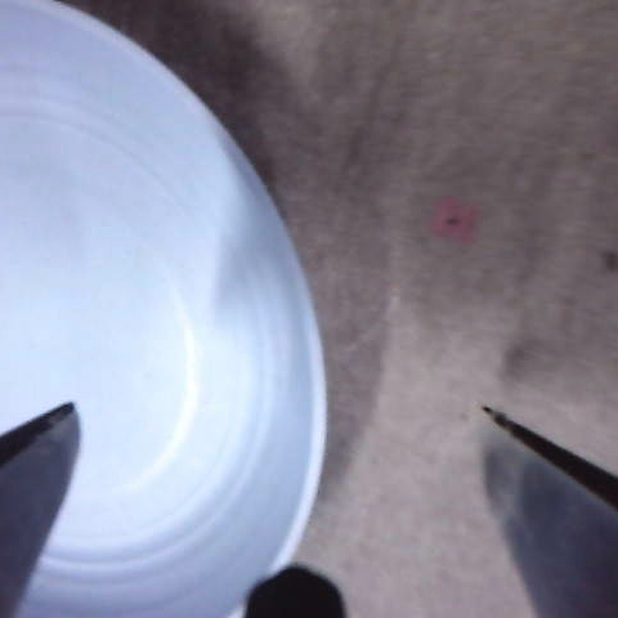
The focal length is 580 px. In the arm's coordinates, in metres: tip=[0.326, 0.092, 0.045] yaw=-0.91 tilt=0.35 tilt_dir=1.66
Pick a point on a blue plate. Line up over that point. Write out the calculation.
Blue plate: pixel (58, 259)
Spot straight below the gripper: (308, 393)
Gap right in the picture ≈ -0.086 m
Gap up in the picture ≈ 0.030 m
Picture right, in the arm's axes = (cos(yaw), sin(yaw)) = (cos(-0.91), sin(-0.91)) = (0.614, -0.790)
Picture up, in the arm's axes = (-sin(yaw), cos(yaw)) = (0.790, 0.614)
Move = gap right · picture right + gap up · picture up = -0.086 · (0.614, -0.790) + 0.030 · (0.790, 0.614) = (-0.029, 0.086) m
Goal = tip + move = (0.326, 0.092) + (-0.029, 0.086) = (0.297, 0.178) m
Distance to move = √((-0.029)² + 0.086²) = 0.091 m
Lined up already (within 0.02 m)? 0.091 ≥ 0.02, so no
